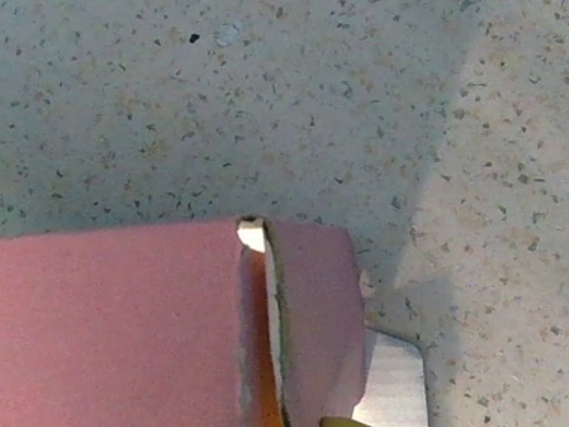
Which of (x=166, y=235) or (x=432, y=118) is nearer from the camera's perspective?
(x=166, y=235)

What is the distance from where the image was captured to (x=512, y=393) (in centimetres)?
18.0

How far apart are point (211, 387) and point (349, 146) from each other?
0.463 feet

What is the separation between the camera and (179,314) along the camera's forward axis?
6.5 centimetres

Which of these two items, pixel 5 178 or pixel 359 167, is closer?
pixel 359 167

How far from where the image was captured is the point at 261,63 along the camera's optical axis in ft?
0.662

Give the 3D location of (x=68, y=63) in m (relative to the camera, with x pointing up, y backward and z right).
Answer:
(0.053, -0.214, -0.077)

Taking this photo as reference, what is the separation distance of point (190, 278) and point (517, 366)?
14.8 cm

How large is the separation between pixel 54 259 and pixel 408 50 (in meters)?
0.153

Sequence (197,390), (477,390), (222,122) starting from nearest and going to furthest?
1. (197,390)
2. (477,390)
3. (222,122)

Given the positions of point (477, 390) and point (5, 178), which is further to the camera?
point (5, 178)

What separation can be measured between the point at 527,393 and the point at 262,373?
0.141m

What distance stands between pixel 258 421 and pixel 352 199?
0.133 m

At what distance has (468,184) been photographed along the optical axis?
187mm

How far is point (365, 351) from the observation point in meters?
0.186

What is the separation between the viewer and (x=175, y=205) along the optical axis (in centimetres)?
20.4

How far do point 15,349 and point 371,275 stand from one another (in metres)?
0.136

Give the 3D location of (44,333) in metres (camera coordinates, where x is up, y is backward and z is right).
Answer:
(-0.014, -0.067, -0.027)

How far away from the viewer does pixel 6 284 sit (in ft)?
0.227

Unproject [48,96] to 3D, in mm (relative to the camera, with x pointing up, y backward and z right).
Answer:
(42, -215, -84)

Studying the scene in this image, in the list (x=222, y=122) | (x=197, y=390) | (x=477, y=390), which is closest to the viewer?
(x=197, y=390)

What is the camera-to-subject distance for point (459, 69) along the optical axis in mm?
190

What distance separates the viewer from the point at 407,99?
192 mm
